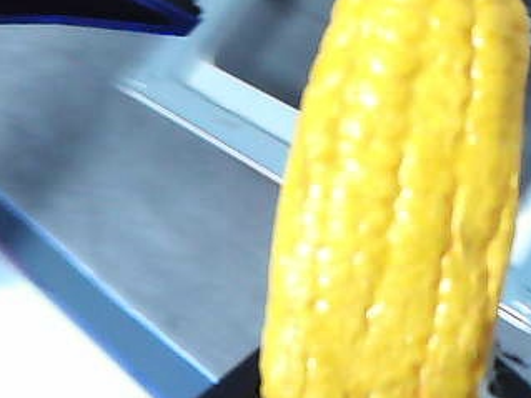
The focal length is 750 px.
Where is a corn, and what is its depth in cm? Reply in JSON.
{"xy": [392, 243], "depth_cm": 10.3}
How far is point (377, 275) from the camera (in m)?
0.103
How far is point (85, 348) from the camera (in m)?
0.448
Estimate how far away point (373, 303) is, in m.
0.104
